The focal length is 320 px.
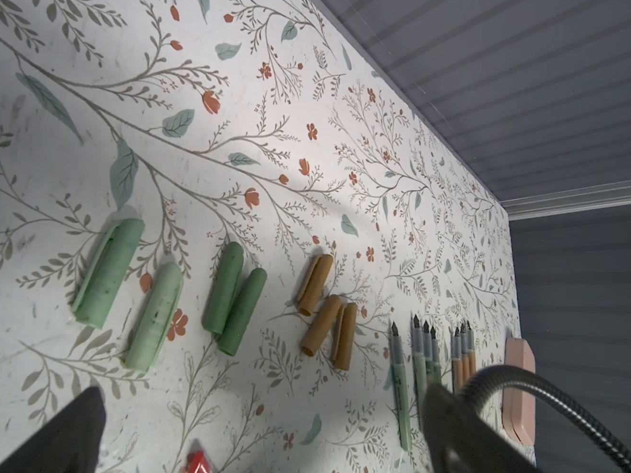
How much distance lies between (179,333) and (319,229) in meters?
0.159

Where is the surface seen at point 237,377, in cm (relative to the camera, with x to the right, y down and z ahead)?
(-5.5, 9.1, 21.9)

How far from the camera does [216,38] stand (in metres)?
0.235

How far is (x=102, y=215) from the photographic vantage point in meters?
0.161

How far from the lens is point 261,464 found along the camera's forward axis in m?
0.227

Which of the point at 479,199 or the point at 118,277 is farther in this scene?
the point at 479,199

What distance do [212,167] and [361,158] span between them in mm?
205

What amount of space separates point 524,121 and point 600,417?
0.562 meters

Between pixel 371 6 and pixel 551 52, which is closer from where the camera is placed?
pixel 371 6

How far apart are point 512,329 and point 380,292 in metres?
0.509

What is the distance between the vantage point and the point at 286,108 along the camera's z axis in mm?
290

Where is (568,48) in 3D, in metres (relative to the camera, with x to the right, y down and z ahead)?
(0.319, -0.229, 0.465)

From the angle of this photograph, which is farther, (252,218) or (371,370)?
(371,370)

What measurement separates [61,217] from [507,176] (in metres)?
0.856

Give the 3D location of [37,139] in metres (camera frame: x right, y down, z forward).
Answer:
(-0.141, -0.046, 0.139)

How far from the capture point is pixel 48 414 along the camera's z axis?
0.135m

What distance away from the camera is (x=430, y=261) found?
48.8 centimetres

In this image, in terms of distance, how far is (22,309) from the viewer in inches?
5.10

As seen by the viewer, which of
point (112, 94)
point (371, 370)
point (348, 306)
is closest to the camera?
point (112, 94)

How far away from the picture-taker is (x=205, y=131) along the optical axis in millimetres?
219

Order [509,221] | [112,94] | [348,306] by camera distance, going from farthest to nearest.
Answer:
[509,221]
[348,306]
[112,94]

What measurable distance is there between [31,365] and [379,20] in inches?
18.99

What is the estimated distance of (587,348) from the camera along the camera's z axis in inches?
30.57
